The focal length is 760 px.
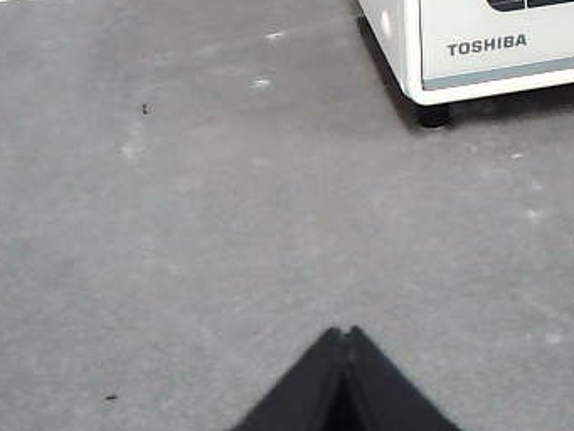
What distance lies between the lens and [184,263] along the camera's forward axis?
35.1 cm

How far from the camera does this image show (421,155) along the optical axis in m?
0.402

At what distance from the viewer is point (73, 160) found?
0.445 meters

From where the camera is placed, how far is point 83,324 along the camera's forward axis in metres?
0.326

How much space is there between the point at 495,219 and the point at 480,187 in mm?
28

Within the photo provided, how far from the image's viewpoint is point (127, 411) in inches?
11.17

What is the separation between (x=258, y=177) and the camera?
0.405 meters

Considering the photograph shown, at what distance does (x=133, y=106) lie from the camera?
49.3 cm

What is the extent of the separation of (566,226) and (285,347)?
140 millimetres

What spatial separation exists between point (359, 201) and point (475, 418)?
0.467 ft

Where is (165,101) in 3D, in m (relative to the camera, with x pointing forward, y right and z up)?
(0.494, -0.077, 0.073)

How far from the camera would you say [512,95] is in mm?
444

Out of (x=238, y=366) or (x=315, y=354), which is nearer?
(x=315, y=354)

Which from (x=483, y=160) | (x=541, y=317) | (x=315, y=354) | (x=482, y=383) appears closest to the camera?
(x=315, y=354)

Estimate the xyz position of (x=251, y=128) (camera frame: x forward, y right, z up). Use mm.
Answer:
(451, -21, 51)

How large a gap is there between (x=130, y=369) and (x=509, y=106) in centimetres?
26.0

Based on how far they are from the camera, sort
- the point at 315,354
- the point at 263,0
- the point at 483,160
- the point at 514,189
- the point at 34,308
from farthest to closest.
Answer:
the point at 263,0 → the point at 483,160 → the point at 514,189 → the point at 34,308 → the point at 315,354

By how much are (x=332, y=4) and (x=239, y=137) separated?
0.211 metres

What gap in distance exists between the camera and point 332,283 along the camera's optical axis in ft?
1.071

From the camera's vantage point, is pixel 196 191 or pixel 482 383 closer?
pixel 482 383

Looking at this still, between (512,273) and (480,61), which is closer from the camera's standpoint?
(512,273)

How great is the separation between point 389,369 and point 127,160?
34.7 cm

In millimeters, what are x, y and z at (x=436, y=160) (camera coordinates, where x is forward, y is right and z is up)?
(397, 79, 29)
